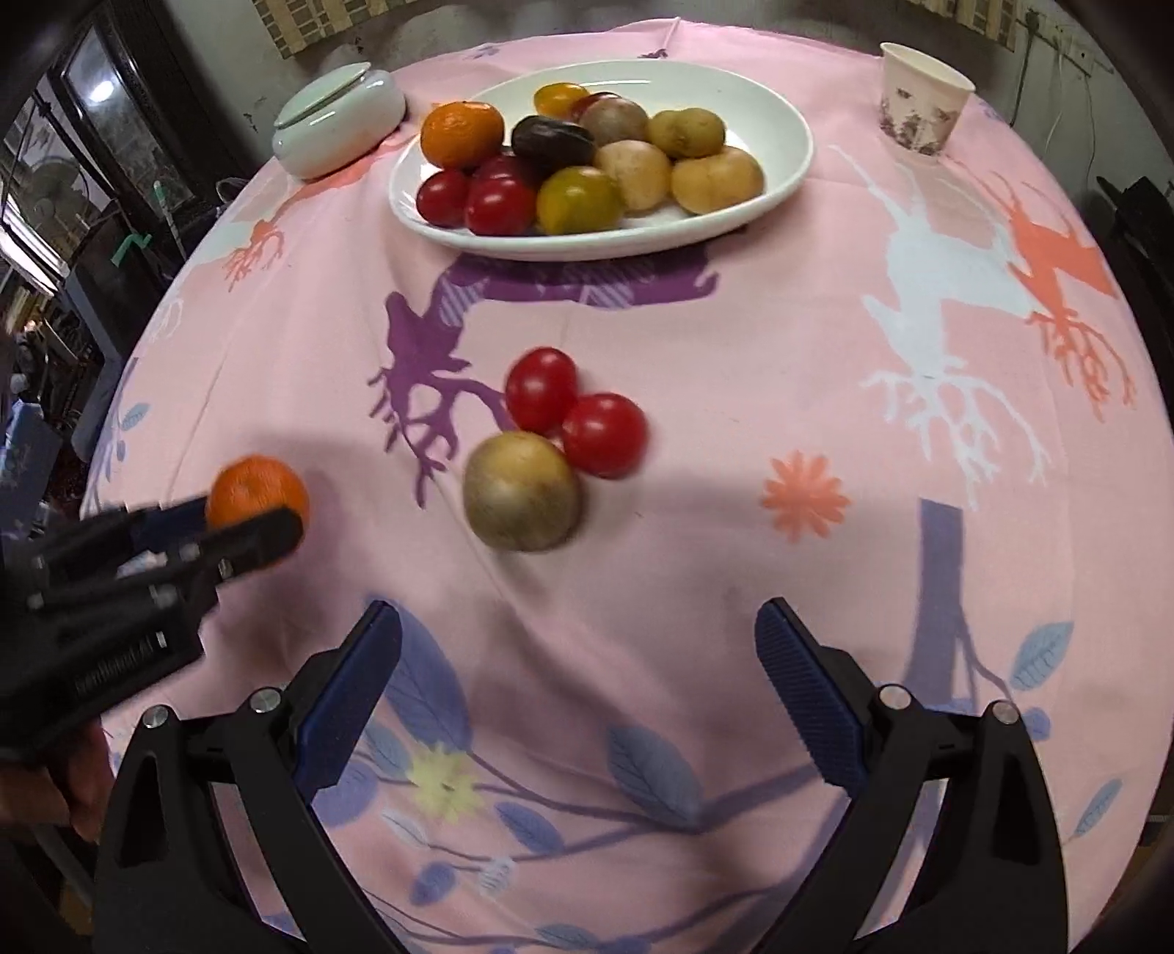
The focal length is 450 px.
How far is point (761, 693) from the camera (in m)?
0.131
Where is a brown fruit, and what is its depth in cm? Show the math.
Position in the image: (522, 490)
Edge pixels: (461, 492), (585, 492)
Size in the image = 585 - 461 = 124 px
Physical size ≈ 4.1 cm
Depth = focal length * physical size / size in the image = 450 * 4.1 / 124 = 14.9 cm
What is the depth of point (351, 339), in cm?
21.3
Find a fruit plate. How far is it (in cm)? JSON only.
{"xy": [771, 166], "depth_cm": 19.2}
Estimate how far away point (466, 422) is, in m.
0.182
